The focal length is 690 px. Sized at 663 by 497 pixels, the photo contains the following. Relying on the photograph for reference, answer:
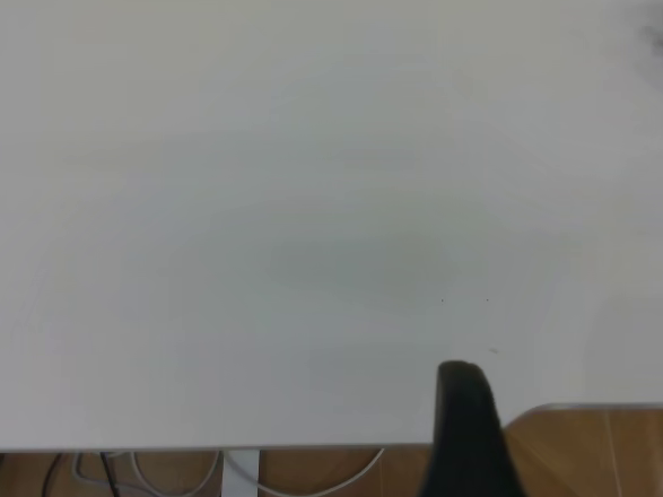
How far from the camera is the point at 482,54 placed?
57.4 centimetres

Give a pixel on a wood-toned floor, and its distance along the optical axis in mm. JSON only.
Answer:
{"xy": [626, 458], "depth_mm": 1197}

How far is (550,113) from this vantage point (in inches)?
21.58

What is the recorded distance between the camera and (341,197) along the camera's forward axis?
1.718 ft

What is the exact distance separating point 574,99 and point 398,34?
155mm

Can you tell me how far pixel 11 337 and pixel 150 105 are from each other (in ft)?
0.676

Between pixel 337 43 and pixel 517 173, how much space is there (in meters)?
0.188

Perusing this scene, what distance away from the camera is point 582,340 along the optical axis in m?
0.472

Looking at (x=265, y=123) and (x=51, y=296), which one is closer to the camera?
(x=51, y=296)

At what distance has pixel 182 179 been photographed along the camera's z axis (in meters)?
0.535

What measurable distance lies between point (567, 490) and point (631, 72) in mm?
842

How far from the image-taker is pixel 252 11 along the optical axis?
1.967 feet

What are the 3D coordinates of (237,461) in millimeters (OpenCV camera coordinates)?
(-162, 370, 1211)

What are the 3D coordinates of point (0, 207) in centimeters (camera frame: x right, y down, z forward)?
(-24.7, -3.1, 52.9)

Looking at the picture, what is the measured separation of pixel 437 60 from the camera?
0.573m

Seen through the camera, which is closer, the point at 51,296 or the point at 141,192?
the point at 51,296

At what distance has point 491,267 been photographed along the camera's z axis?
0.496 metres

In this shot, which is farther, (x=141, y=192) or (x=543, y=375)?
(x=141, y=192)
